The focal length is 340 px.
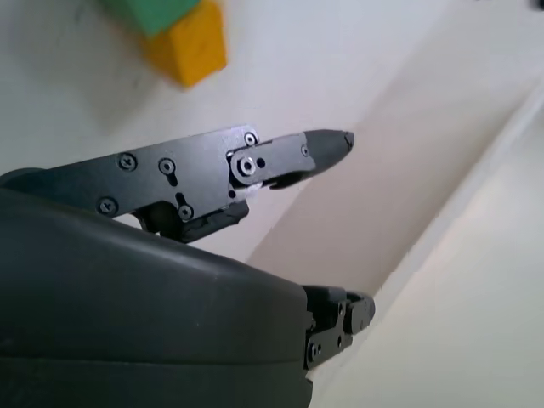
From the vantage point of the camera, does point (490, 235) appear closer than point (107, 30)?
No

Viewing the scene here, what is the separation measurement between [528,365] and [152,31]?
0.87 metres

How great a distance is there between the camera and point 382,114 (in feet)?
2.44

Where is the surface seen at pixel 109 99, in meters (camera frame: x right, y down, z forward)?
(-0.131, -0.081, 0.256)

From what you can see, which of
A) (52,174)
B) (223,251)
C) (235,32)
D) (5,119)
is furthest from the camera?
(223,251)

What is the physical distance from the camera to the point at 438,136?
72.5 centimetres

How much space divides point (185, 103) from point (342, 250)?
50.5cm

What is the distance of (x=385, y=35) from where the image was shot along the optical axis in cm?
54.1

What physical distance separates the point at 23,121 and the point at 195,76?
0.12m

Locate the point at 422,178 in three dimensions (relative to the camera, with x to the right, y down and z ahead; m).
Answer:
(0.308, -0.056, 0.719)

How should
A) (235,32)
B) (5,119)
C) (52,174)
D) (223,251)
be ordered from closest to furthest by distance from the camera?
(52,174)
(5,119)
(235,32)
(223,251)

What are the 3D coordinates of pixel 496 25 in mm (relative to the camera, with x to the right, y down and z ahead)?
(473, -391, 720)

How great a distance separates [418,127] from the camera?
73.2 centimetres

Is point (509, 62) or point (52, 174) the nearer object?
point (52, 174)

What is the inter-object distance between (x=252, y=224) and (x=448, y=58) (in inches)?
22.38

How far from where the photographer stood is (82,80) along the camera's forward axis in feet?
0.76

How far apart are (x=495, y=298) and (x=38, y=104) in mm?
825

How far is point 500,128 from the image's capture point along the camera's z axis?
27.76 inches

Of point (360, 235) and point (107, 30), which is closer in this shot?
point (107, 30)

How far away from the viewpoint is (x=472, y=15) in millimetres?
728

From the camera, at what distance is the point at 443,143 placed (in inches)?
28.39

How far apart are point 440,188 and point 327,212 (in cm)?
24.5

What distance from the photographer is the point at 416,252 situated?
0.66 meters
